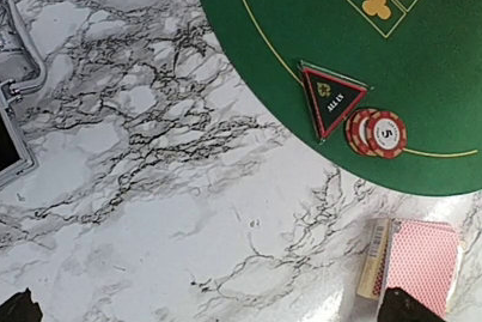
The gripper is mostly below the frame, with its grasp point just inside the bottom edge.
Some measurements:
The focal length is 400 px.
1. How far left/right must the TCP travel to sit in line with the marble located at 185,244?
Left: 15 millimetres.
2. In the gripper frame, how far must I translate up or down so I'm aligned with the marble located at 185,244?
Down: 124 millimetres.
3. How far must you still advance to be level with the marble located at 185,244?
158 millimetres.
